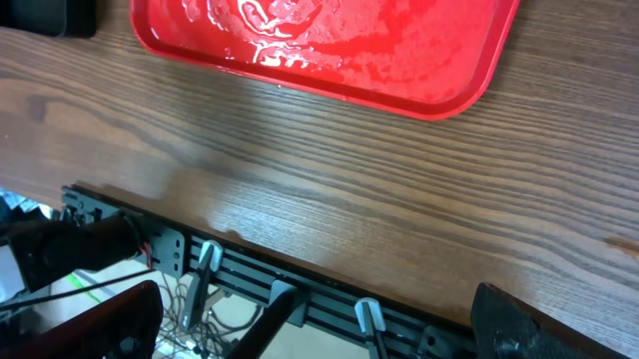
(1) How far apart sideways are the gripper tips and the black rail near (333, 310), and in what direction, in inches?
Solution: 0.7 inches right, roughly.
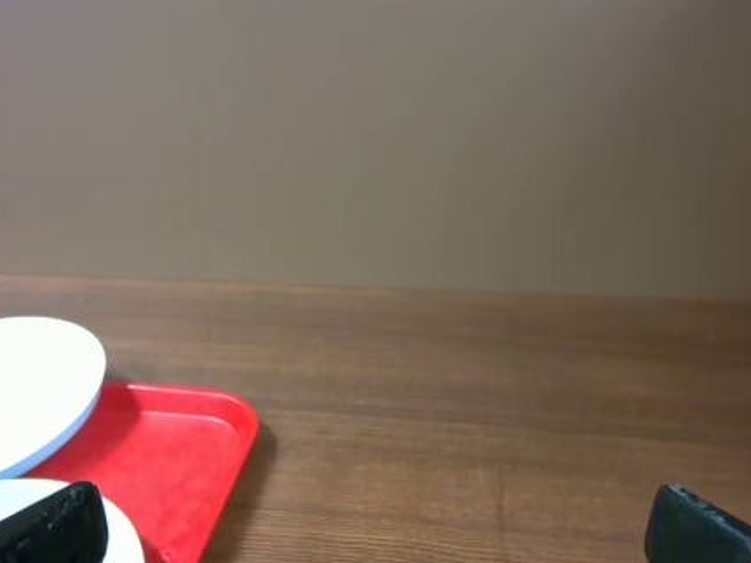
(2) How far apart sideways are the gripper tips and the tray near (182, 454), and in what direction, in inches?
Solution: 5.1 inches left, roughly.
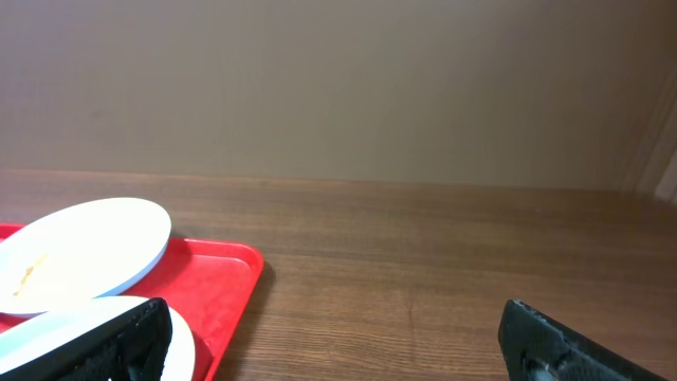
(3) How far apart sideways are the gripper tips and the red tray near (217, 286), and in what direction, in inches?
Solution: 5.0 inches left, roughly.
